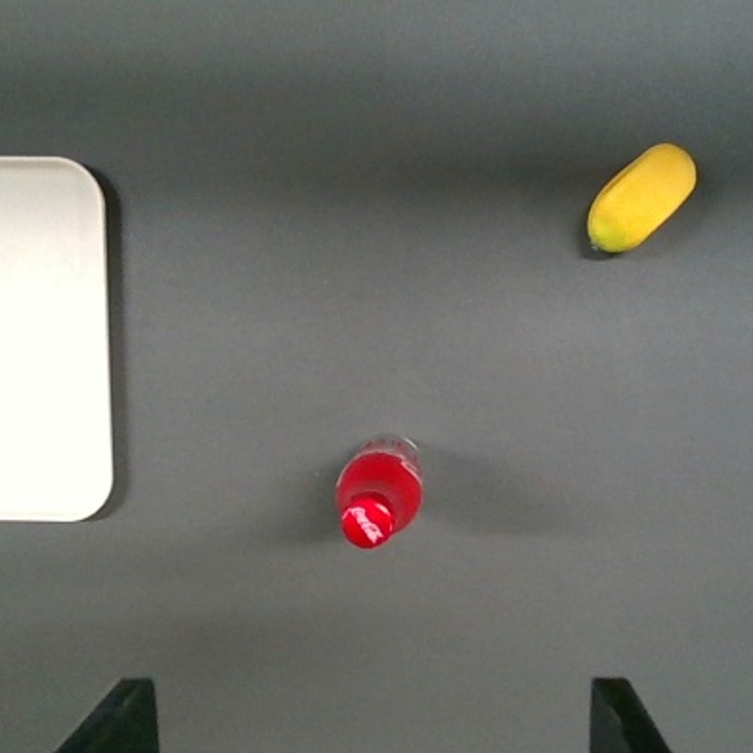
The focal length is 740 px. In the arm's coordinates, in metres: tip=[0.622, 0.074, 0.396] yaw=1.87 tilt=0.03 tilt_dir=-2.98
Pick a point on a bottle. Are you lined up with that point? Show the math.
Bottle: at (379, 490)
Going straight down, the gripper lands at: (393, 500)
Gap right in the picture: about -0.007 m
Gap up in the picture: about 0.004 m
Picture right, in the arm's axes = (cos(yaw), sin(yaw)) = (cos(1.87), sin(1.87)) = (-0.295, 0.956)
Picture up, in the arm's axes = (-sin(yaw), cos(yaw)) = (-0.956, -0.295)
Move = gap right * picture right + gap up * picture up = -0.007 * (-0.295, 0.956) + 0.004 * (-0.956, -0.295) = (-0.002, -0.008) m
New position = tip + move = (0.622, 0.074) + (-0.002, -0.008) = (0.620, 0.066) m
Length of the move = sqrt((-0.002)^2 + (-0.008)^2) = 0.008 m
Lined up (within 0.02 m)? 0.008 < 0.02, so yes
